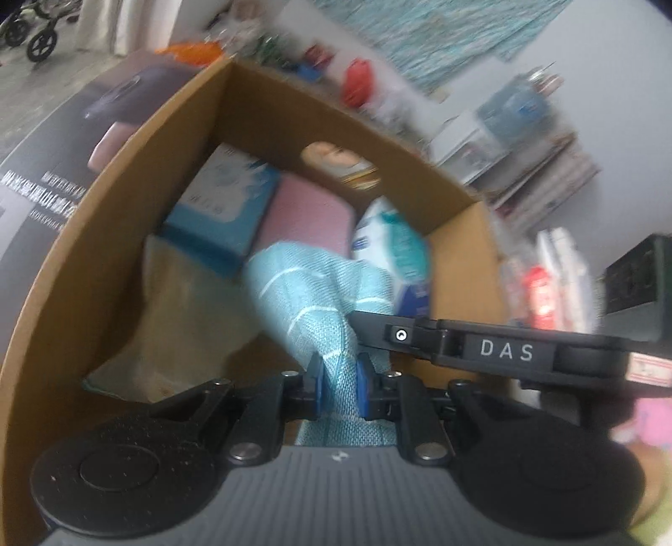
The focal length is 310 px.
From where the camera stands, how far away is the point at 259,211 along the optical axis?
25.5cm

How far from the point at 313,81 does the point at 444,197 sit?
4.829ft

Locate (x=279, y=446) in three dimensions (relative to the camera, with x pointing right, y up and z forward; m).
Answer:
(-0.014, -0.037, 0.063)

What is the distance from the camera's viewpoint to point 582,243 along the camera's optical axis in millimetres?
2075

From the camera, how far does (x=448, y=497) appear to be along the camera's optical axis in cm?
4.5

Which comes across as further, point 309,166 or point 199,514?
point 309,166

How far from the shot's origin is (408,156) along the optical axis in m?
0.276

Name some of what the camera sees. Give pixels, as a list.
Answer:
- box (45,189)

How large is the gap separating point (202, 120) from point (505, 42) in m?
1.785

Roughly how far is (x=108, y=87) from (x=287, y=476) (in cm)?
52.4

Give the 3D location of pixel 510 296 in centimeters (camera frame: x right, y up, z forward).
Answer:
(31.1, -2.5, 51.4)

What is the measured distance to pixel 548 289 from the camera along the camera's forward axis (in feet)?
1.693

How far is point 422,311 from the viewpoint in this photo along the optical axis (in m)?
0.288

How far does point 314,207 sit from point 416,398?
232mm

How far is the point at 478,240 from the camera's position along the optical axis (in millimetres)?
283

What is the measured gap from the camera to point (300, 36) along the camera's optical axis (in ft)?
4.309

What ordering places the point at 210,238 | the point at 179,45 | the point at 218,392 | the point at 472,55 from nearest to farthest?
the point at 218,392
the point at 210,238
the point at 179,45
the point at 472,55

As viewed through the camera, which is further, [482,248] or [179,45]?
[179,45]
